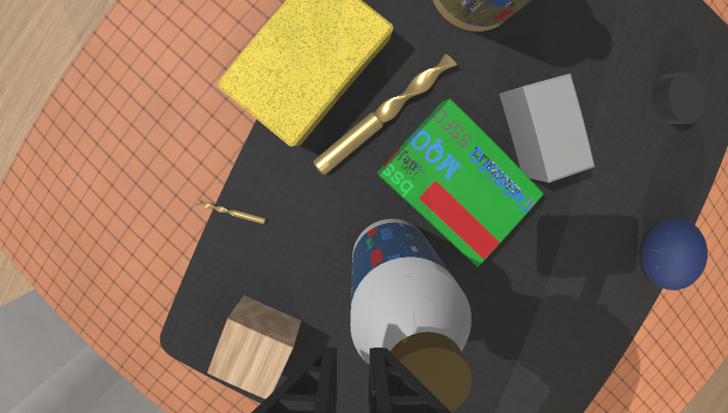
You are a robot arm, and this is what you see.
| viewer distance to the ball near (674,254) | 272 millimetres. |
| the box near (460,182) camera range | 281 millimetres. |
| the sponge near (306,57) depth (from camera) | 261 millimetres. |
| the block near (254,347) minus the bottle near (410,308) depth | 105 millimetres. |
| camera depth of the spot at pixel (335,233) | 315 millimetres. |
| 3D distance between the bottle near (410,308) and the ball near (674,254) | 230 millimetres. |
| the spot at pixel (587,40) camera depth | 297 millimetres. |
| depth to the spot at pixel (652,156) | 311 millimetres. |
